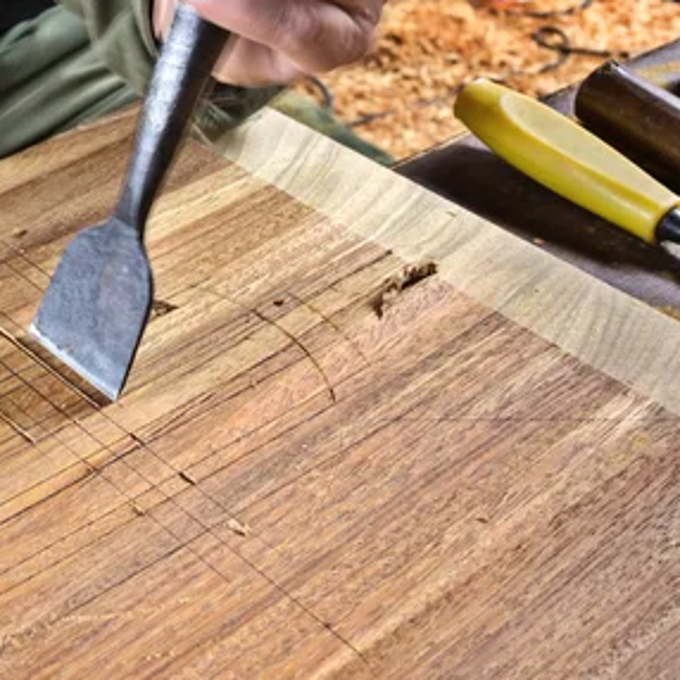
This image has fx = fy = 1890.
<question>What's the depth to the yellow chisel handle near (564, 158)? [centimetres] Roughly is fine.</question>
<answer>I'd say 92 centimeters.</answer>
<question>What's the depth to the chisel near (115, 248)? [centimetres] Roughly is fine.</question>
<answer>I'd say 77 centimeters.</answer>
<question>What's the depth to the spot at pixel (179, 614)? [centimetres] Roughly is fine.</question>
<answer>I'd say 71 centimeters.</answer>
